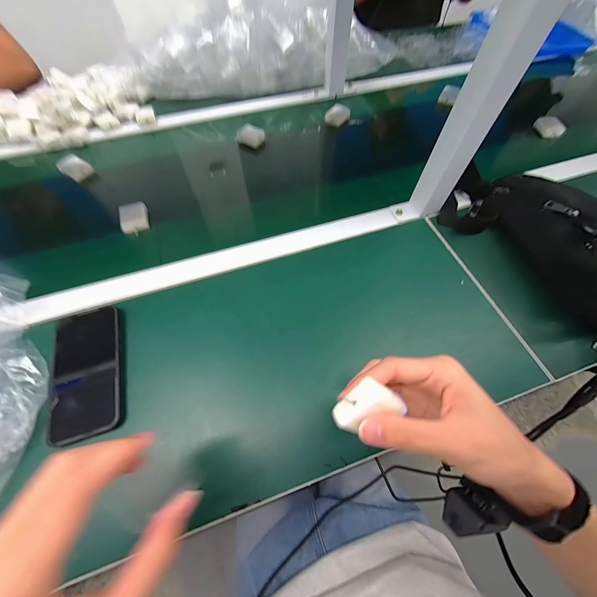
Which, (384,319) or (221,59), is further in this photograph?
(221,59)

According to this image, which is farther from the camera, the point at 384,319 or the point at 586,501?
the point at 384,319

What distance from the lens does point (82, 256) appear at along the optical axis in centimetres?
104.5

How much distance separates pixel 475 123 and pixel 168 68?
0.667 meters

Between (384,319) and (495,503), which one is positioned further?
(384,319)

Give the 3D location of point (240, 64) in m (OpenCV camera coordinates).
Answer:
(-0.141, -0.564, 0.620)

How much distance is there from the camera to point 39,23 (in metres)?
0.911

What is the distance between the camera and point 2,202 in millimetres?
846

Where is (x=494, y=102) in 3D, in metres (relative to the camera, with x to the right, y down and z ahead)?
(0.233, -0.233, 0.305)

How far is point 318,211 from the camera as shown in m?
0.972

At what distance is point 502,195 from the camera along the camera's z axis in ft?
1.355

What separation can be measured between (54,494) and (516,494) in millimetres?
322

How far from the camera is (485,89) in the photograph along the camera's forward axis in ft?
0.956

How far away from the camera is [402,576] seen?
0.332 m

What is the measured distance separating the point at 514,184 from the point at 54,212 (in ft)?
4.500

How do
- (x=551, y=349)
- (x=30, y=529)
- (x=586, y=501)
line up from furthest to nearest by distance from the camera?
(x=551, y=349) → (x=586, y=501) → (x=30, y=529)

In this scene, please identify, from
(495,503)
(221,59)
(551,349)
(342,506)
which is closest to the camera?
(495,503)

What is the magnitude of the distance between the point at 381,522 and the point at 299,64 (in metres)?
0.957

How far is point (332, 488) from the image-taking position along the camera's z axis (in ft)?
1.626

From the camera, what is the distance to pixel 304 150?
834 millimetres

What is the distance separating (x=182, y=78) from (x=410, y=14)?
1002 millimetres

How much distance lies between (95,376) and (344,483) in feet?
1.510

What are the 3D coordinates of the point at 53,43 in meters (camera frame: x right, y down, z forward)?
(-0.903, -0.942, 0.949)
